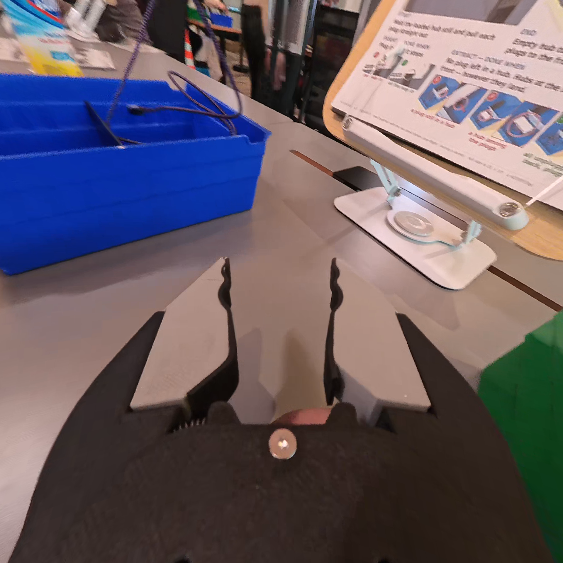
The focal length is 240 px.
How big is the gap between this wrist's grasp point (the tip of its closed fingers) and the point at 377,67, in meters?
0.29

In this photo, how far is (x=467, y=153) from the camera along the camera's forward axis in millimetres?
219

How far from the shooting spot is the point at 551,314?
297 millimetres

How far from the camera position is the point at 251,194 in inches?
12.69

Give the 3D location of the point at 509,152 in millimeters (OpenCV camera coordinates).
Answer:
(196, -111, 203)

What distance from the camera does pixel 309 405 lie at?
182 millimetres

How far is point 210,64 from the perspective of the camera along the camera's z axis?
340.8cm

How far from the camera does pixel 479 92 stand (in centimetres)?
21.8

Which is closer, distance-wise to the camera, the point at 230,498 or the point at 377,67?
the point at 230,498

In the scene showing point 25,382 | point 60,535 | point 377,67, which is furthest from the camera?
point 377,67

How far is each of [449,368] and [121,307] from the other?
0.24m

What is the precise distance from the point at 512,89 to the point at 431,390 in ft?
0.95

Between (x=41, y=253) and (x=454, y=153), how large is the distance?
392 millimetres

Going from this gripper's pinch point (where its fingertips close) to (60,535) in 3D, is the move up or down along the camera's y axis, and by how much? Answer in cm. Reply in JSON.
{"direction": "down", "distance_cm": 5.8}

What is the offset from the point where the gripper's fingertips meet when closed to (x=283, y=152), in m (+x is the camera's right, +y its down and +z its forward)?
(0.004, -0.261, 0.354)

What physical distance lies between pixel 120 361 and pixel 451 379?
0.319 feet

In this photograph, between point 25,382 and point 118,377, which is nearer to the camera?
point 118,377

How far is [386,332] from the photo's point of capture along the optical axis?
83 mm

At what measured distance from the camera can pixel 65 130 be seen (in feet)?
1.01

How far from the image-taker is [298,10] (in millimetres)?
720

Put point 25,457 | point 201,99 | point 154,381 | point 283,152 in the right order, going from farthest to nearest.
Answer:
1. point 283,152
2. point 201,99
3. point 25,457
4. point 154,381

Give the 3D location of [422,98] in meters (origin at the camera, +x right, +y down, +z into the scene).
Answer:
(0.148, -0.191, 0.246)

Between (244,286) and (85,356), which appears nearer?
(85,356)

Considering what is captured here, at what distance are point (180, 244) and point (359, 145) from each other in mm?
246

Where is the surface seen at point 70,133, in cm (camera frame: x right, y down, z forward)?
(-27.8, -19.5, 31.0)

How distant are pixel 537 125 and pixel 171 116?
441 mm

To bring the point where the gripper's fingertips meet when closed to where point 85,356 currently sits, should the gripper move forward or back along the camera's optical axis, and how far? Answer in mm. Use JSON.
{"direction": "forward", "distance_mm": 26}
